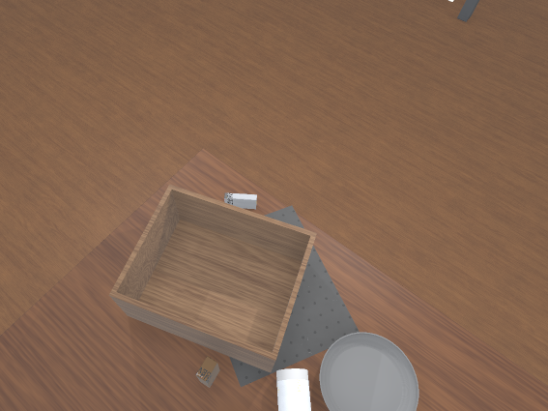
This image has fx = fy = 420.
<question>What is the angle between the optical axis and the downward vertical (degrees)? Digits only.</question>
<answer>30</answer>
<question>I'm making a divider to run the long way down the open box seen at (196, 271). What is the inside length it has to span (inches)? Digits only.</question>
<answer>9.5</answer>
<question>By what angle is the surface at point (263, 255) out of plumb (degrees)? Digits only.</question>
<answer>90</answer>
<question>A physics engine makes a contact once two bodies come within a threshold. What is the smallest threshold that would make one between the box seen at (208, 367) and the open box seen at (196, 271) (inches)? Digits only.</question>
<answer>0.9</answer>
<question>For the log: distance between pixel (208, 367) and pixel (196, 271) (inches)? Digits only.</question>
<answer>7.4</answer>
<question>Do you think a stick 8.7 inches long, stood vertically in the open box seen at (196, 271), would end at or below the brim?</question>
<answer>No.</answer>
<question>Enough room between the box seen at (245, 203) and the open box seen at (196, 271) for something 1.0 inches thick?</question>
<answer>Yes.</answer>
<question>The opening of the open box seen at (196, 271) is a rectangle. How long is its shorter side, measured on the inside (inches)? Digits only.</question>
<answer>7.4</answer>
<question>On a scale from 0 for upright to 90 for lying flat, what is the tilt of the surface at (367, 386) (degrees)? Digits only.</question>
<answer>90</answer>
